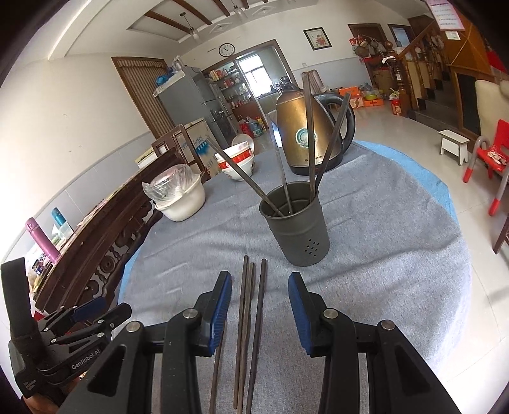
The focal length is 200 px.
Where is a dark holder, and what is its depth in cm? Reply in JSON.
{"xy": [301, 235], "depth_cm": 23.9}
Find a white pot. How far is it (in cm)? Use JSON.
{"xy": [181, 209], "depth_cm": 56.0}
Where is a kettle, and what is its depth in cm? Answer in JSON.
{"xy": [290, 105], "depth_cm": 39.2}
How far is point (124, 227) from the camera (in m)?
0.588
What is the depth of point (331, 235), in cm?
30.0
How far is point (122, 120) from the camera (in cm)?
164.4
